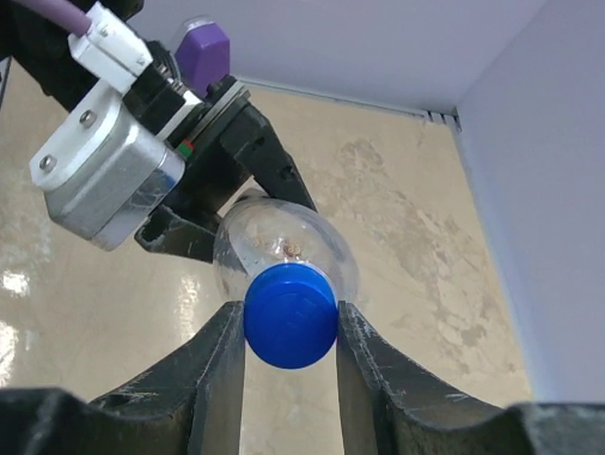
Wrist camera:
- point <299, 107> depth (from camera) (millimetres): 768
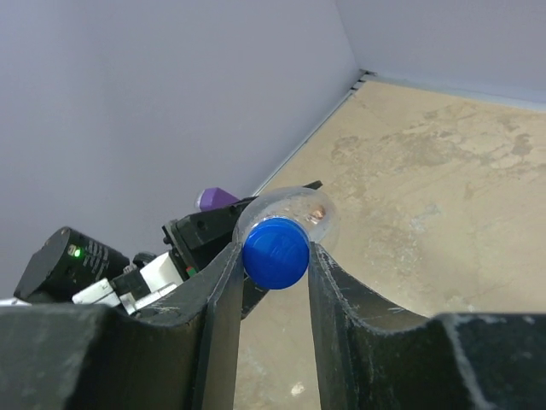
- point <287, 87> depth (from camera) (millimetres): 786
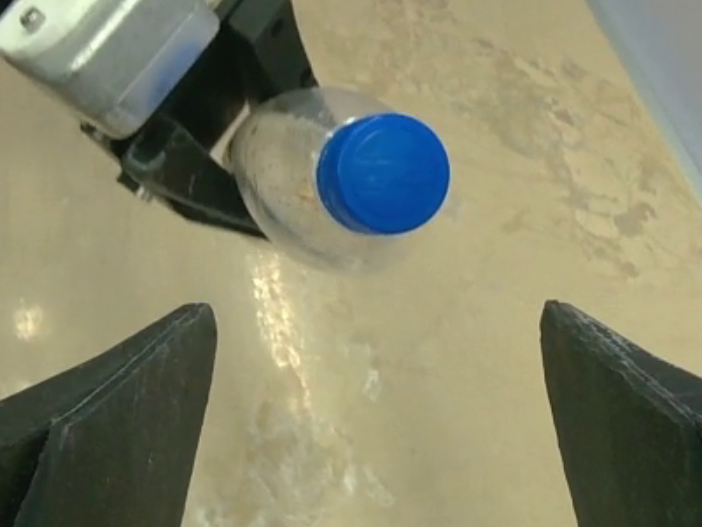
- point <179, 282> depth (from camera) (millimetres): 541
